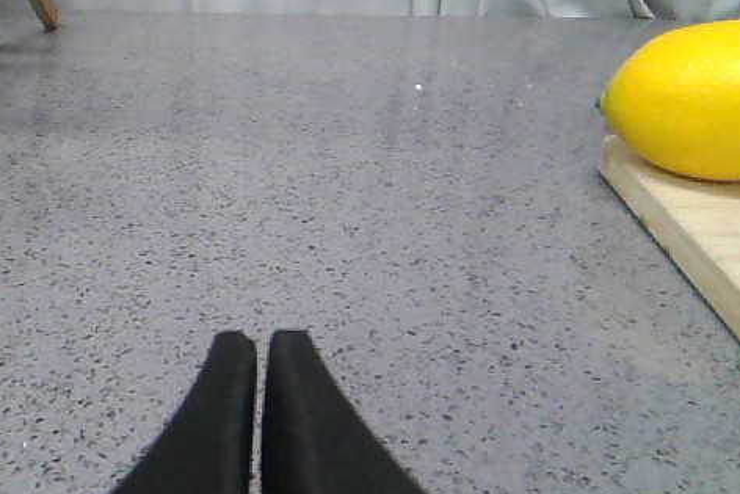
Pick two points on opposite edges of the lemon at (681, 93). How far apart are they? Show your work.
Actual span ≈ 6.1 cm
Endpoints: (681, 29), (681, 174)
Span in the image = 174 - 29 = 145 px
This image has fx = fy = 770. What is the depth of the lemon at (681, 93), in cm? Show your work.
Distance = focal length * actual span / span in the image = 770 * 6.1 / 145 = 32.4 cm
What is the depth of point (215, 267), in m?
0.304
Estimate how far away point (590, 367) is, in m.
0.250
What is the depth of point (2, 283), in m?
0.295
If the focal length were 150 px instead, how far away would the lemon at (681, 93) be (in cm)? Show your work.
Distance = focal length * actual span / span in the image = 150 * 6.1 / 145 = 6.3 cm
